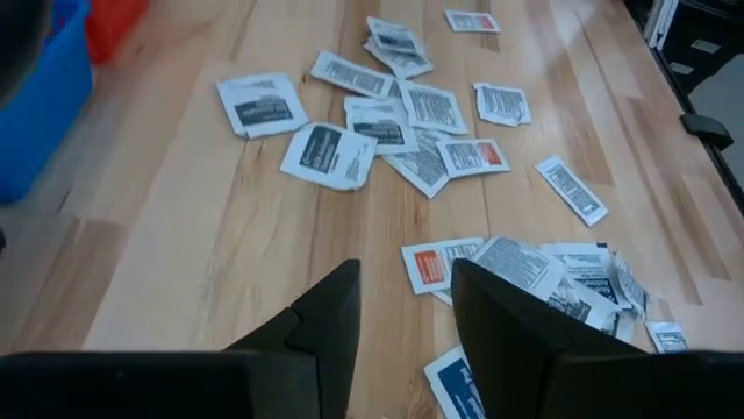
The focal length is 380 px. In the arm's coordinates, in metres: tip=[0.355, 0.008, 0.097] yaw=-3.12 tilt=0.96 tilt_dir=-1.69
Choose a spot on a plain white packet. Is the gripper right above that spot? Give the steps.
Plain white packet: pixel (329, 157)
Going straight down, the gripper lands at: (353, 364)
Offset right in the picture: about -0.023 m
Offset up in the picture: about 0.133 m
Picture right, in the arm's axes = (cos(yaw), sin(yaw)) = (cos(-3.12), sin(-3.12)) = (-1.000, -0.022)
Picture up, in the arm's axes = (-sin(yaw), cos(yaw)) = (0.022, -1.000)
Move = offset right * picture right + offset up * picture up = -0.023 * (-1.000, -0.022) + 0.133 * (0.022, -1.000) = (0.026, -0.132) m
Goal = tip + move = (0.355, 0.008) + (0.026, -0.132) = (0.381, -0.124) m
Length of the move = sqrt(0.026^2 + (-0.132)^2) = 0.135 m
Lined up (within 0.02 m)? 0.135 >= 0.02, so no
